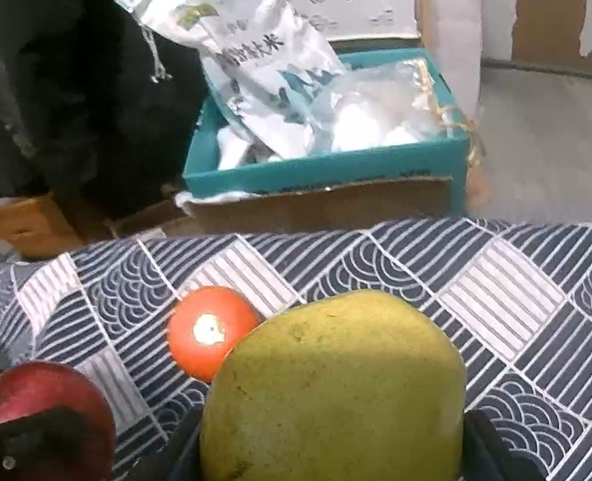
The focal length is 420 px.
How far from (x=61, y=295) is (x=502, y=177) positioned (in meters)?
0.96

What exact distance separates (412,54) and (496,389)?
1.839 ft

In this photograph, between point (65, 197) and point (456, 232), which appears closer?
point (456, 232)

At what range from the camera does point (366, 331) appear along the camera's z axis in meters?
0.09

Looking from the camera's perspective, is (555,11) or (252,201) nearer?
(252,201)

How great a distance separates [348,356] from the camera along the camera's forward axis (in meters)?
0.08

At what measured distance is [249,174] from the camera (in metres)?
0.50

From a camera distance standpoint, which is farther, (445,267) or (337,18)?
(337,18)

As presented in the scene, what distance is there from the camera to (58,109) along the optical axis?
1.818 ft

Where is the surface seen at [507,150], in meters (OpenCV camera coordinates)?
(0.559, -0.262, 1.022)

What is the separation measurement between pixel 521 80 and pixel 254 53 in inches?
47.18

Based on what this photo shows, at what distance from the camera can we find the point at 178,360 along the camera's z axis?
26.8 centimetres

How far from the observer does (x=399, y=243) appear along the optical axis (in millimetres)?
319

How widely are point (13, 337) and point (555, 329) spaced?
499 millimetres

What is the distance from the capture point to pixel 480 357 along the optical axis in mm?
263

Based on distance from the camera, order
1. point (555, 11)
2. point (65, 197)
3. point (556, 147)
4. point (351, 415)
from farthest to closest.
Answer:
point (555, 11)
point (556, 147)
point (65, 197)
point (351, 415)

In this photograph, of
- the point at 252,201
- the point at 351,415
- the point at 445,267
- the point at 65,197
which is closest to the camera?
the point at 351,415

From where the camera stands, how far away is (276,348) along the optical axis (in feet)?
0.30

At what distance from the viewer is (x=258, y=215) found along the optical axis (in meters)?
0.54

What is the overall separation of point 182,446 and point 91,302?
1.015 feet

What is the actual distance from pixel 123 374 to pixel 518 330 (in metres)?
0.30

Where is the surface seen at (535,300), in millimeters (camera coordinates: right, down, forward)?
(176, 39, 272)

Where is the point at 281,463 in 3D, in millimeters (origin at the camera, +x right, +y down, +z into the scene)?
(-4, 44, 76)
